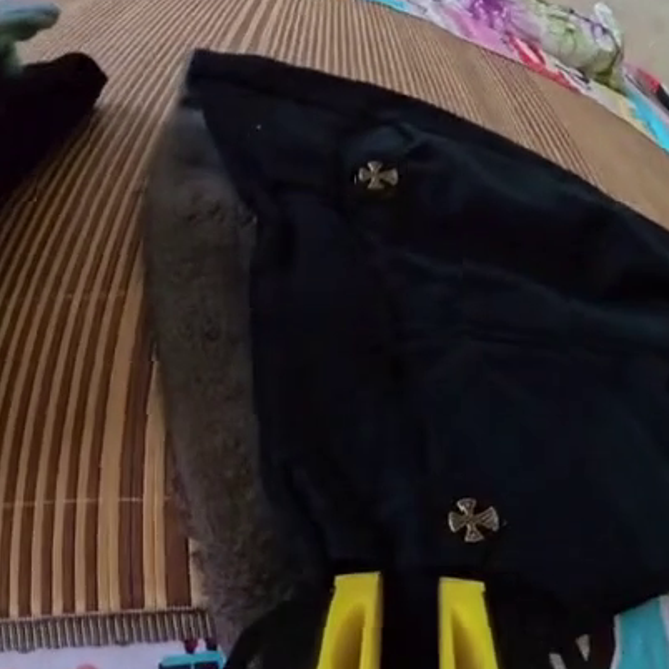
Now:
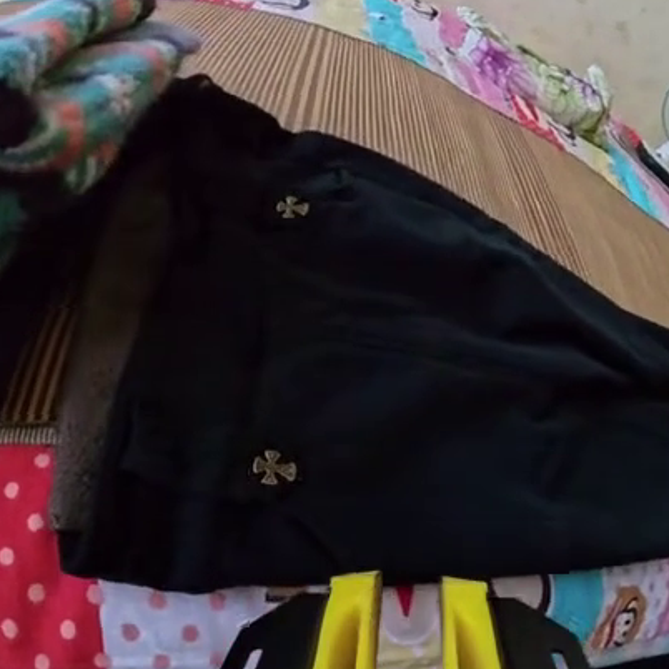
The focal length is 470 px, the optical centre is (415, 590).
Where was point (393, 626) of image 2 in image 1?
out of view
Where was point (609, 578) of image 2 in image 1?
out of view
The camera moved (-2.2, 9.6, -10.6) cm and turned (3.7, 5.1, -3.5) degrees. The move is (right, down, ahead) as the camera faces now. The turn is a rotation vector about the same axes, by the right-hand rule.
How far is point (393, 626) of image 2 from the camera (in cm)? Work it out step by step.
Same point in image 1: out of view, so can't triangulate
Depth by eye ≈ 30.3 cm
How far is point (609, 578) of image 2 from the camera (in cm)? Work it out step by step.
Same point in image 1: out of view, so can't triangulate
Depth by eye ≈ 41.7 cm
